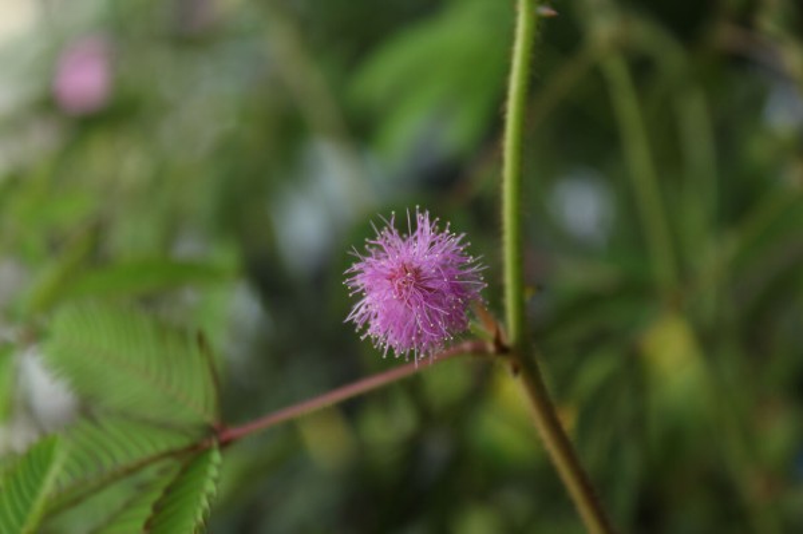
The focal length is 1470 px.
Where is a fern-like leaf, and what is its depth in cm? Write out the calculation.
Position in the image: (133, 364)
Endpoints: (51, 329), (217, 402)
Apparent size = √((217 − 51)² + (402 − 329)²) = 181 px
Physical size ≈ 2.6 cm
Distance from the camera = focal length × physical size / apparent size = 1470 × 2.6 / 181 = 21.1 cm
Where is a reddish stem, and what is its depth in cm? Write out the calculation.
Position in the image: (351, 391)
Endpoints: (217, 436), (490, 343)
Apparent size = √((490 − 217)² + (436 − 343)²) = 288 px
Physical size ≈ 3.6 cm
Distance from the camera = focal length × physical size / apparent size = 1470 × 3.6 / 288 = 18.4 cm
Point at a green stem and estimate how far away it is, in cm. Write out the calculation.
Position in the image: (641, 173)
Endpoints: (612, 52), (671, 293)
Apparent size = √((671 − 612)² + (293 − 52)²) = 248 px
Physical size ≈ 5.2 cm
Distance from the camera = focal length × physical size / apparent size = 1470 × 5.2 / 248 = 30.8 cm
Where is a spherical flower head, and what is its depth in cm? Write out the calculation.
Position in the image: (414, 287)
Endpoints: (384, 353), (447, 225)
Apparent size = √((447 − 384)² + (353 − 225)²) = 143 px
Physical size ≈ 1.7 cm
Distance from the camera = focal length × physical size / apparent size = 1470 × 1.7 / 143 = 17.5 cm
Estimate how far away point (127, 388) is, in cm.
20.8
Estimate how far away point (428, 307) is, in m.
0.176
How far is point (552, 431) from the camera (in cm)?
18.2
